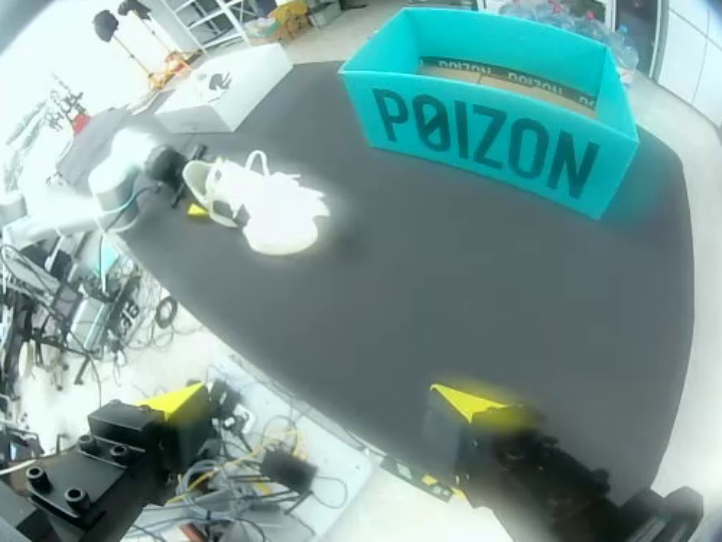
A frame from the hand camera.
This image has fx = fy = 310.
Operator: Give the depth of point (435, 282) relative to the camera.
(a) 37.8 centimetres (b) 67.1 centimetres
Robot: a
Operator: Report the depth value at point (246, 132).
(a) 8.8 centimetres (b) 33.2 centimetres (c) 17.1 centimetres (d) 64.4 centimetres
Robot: d
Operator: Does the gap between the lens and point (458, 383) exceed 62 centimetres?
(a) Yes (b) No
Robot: b
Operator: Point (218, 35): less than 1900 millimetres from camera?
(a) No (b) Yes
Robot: a
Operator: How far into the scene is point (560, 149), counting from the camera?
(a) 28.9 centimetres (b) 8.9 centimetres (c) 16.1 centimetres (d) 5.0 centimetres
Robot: a
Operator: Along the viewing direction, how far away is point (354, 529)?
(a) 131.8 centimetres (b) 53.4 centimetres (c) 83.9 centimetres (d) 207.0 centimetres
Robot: c
